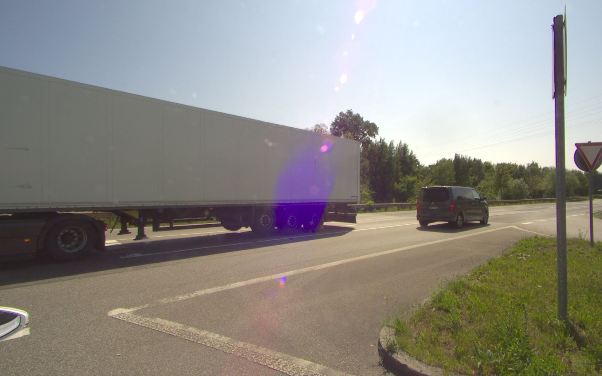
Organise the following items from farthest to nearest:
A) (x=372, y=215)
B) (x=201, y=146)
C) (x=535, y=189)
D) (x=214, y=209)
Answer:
(x=535, y=189) > (x=372, y=215) > (x=214, y=209) > (x=201, y=146)

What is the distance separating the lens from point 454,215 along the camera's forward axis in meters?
13.3

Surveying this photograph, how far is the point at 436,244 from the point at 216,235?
25.6 feet

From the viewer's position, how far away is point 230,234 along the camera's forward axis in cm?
1200

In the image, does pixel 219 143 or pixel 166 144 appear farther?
pixel 219 143

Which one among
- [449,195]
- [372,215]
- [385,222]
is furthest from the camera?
[372,215]

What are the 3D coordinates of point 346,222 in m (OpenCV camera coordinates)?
(2.28, 1.38, 15.42)

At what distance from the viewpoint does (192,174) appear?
29.6 feet

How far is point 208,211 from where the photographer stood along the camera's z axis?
995 centimetres

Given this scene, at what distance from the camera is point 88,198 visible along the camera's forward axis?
7464 mm

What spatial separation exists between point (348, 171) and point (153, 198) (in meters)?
8.48

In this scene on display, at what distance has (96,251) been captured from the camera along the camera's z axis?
775 centimetres

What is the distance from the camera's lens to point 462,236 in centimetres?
1163

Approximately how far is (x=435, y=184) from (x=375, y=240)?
5893 centimetres

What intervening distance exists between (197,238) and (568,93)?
10326 millimetres

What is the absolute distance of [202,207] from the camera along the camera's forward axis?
386 inches

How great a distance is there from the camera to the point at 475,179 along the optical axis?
233 feet

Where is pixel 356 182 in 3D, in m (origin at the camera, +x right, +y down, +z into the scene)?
(2.59, -0.52, 14.57)

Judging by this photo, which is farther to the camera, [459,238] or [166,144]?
[459,238]

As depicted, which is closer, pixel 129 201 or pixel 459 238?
pixel 129 201

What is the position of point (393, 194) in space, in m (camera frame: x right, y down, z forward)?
(14.97, 0.09, 49.92)

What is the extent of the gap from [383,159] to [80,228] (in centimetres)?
4897

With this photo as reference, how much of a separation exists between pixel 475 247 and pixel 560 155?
261 inches
